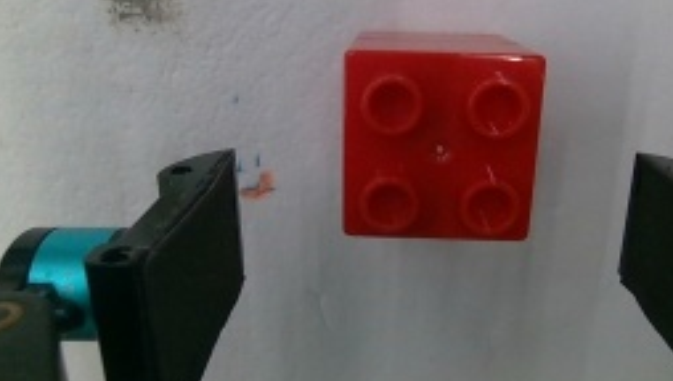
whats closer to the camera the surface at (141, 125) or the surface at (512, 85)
The surface at (512, 85).
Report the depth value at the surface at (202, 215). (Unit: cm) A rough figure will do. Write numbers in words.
Nine centimetres.
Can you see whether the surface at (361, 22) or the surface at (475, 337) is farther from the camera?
The surface at (475, 337).
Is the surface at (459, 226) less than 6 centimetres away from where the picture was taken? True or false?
False.
